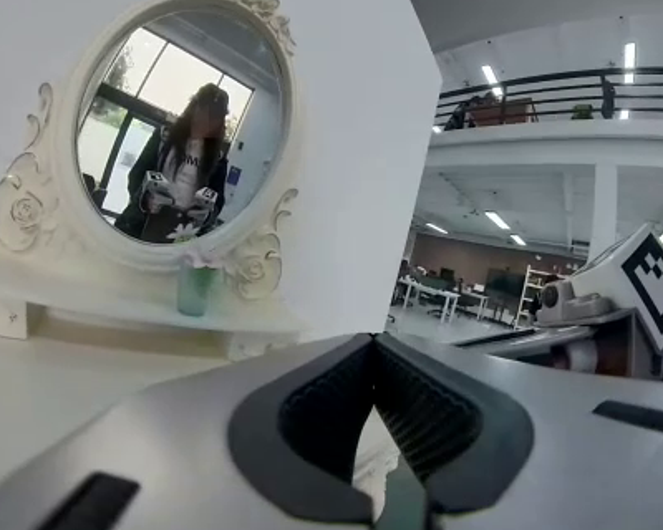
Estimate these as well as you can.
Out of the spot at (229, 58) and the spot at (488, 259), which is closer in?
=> The spot at (229, 58), it seems.
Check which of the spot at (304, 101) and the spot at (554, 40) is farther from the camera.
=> That would be the spot at (554, 40).
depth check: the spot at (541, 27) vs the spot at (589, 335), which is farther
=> The spot at (541, 27), I'd say.
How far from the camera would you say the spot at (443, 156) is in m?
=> Close to 2.76 m.
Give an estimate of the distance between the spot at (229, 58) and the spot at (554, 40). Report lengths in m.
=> About 4.69 m apart.
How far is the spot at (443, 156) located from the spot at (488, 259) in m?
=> Estimated: 3.45 m.
